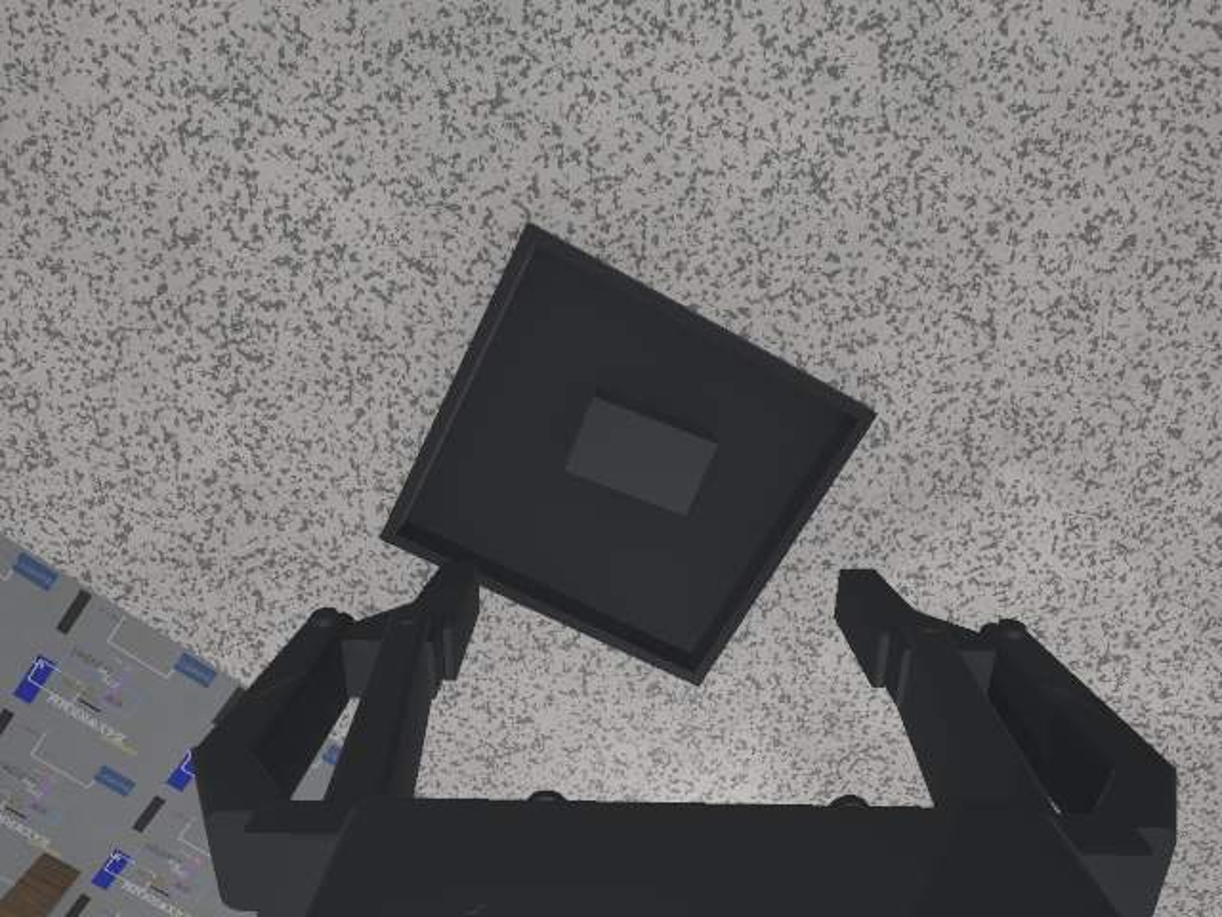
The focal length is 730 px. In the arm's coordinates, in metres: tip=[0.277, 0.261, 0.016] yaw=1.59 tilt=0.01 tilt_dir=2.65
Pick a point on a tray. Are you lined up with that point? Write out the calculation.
Tray: pixel (587, 528)
Going straight down, the gripper lands at: (642, 465)
Error right in the picture ≈ -0.020 m
Error up in the picture ≈ -0.031 m
Picture right, in the arm's axes = (cos(yaw), sin(yaw)) = (cos(1.59), sin(1.59)) = (-0.019, 1.000)
Picture up, in the arm's axes = (-sin(yaw), cos(yaw)) = (-1.000, -0.019)
Move = error right * picture right + error up * picture up = -0.020 * (-0.019, 1.000) + (-0.031) * (-1.000, -0.019) = (0.031, -0.019) m
Goal = tip + move = (0.277, 0.261) + (0.031, -0.019) = (0.308, 0.242) m
Length of the move = sqrt(0.031^2 + (-0.019)^2) = 0.036 m
Lined up (within 0.02 m)? 0.036 >= 0.02, so no
